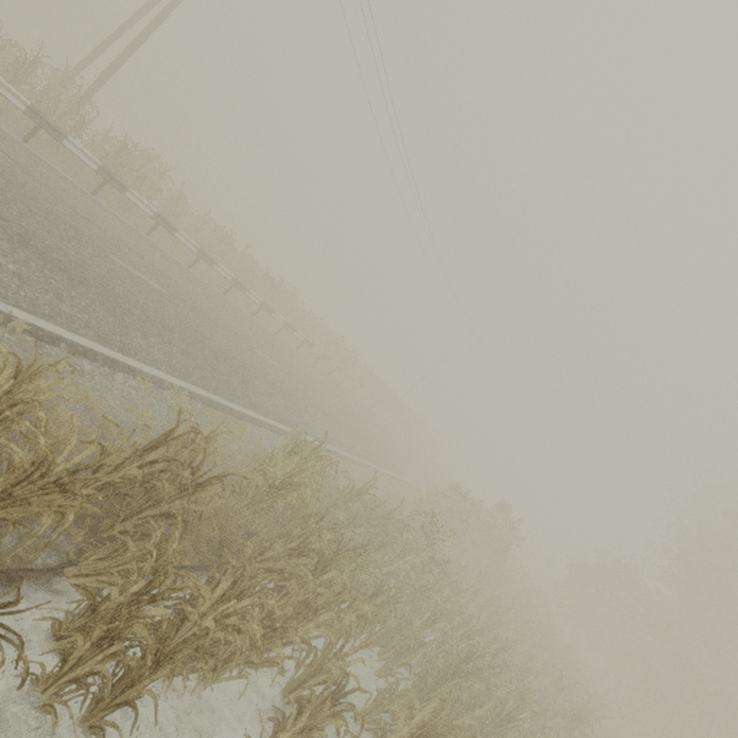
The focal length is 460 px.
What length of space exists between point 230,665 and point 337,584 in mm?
1846

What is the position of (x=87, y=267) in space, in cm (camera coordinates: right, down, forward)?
(-552, -194, 880)

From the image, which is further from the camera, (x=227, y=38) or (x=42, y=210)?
(x=227, y=38)

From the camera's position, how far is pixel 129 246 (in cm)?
1186

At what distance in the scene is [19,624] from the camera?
156 inches

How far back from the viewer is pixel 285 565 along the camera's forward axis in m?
6.25

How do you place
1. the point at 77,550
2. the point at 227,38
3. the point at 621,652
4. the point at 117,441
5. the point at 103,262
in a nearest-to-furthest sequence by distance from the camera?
the point at 77,550, the point at 117,441, the point at 103,262, the point at 621,652, the point at 227,38

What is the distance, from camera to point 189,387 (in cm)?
928

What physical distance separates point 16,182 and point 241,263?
1092 cm

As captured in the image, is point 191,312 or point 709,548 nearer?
point 191,312

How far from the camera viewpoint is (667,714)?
81.7 ft

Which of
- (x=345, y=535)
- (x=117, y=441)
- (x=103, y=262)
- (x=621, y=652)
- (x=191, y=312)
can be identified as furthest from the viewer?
(x=621, y=652)

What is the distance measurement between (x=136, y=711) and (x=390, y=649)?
20.6 feet

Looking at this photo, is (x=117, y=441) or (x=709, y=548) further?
(x=709, y=548)

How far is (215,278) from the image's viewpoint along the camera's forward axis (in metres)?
18.9

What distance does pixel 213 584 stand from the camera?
15.7 ft

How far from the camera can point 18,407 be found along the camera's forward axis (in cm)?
392

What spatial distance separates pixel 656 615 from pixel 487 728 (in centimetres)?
2351
